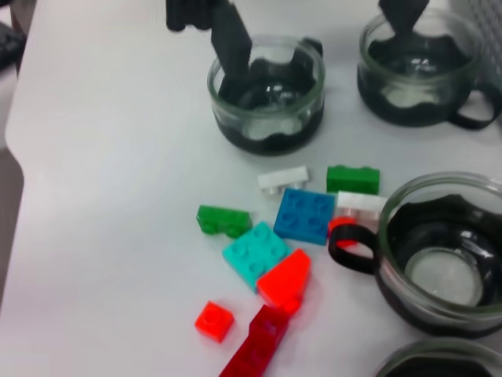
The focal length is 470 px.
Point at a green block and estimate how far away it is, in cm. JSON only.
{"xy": [215, 220], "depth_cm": 28.4}
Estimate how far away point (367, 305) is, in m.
0.254
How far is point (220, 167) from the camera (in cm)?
32.6
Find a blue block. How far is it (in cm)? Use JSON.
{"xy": [306, 212], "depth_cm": 28.3}
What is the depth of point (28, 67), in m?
0.421
